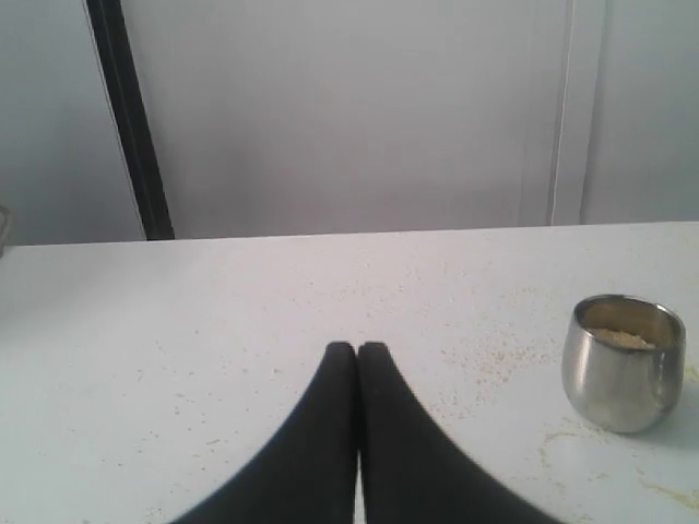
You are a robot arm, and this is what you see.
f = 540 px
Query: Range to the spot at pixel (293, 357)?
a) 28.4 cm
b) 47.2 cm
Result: b
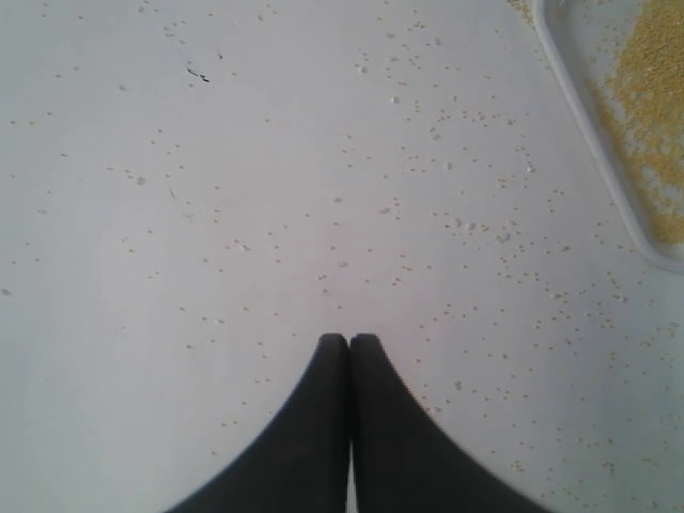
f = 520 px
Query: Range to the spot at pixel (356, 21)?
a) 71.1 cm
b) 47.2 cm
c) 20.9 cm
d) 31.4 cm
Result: d
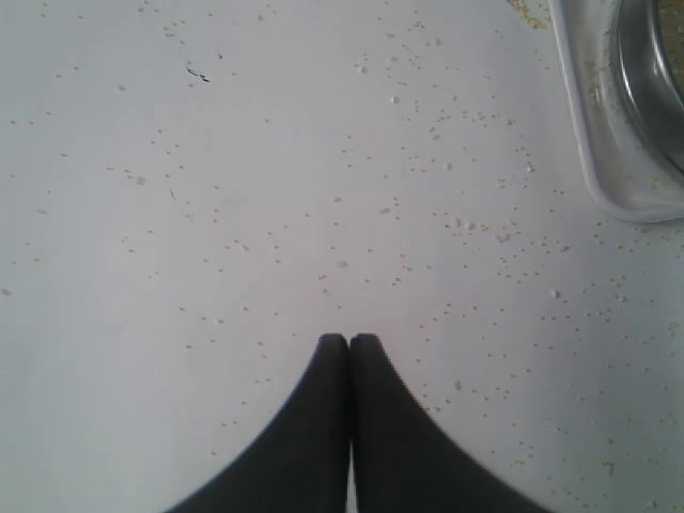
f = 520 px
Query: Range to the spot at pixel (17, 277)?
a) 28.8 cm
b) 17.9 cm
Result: a
